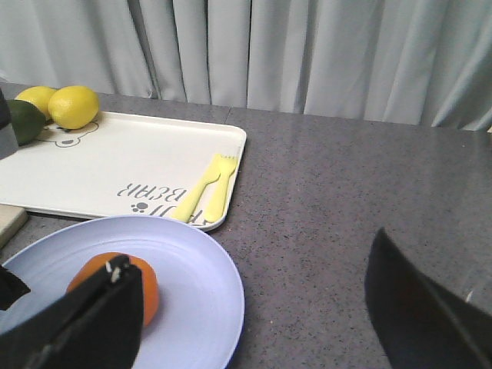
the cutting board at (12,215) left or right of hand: left
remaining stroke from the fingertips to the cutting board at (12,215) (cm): 27.9
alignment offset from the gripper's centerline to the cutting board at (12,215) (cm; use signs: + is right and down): [-25.9, 11.8]
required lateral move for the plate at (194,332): left
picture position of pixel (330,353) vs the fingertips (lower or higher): lower
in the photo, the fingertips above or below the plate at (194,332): above
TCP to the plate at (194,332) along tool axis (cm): 16.2
